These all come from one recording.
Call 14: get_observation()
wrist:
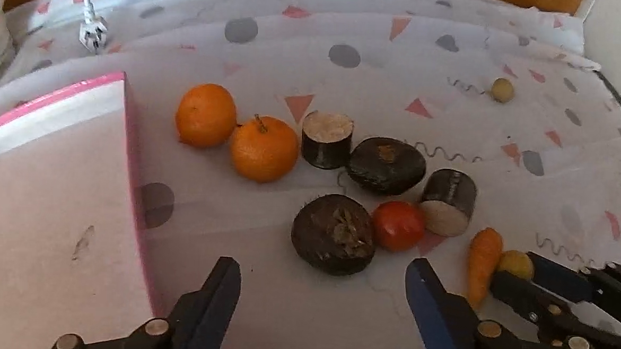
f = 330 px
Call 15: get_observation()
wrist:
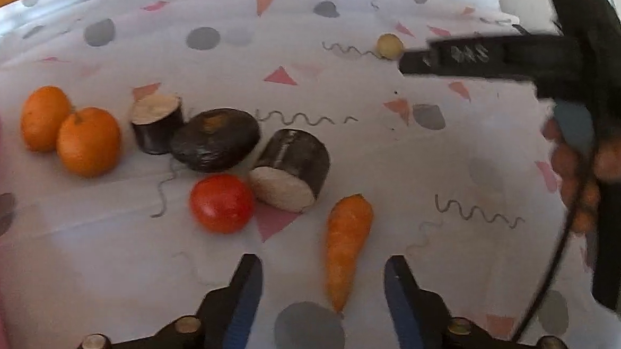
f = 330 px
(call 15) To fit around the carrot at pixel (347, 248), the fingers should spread 1.7 cm.
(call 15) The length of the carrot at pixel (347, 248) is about 5.2 cm.
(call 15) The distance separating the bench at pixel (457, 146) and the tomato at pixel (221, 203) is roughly 17.5 cm.
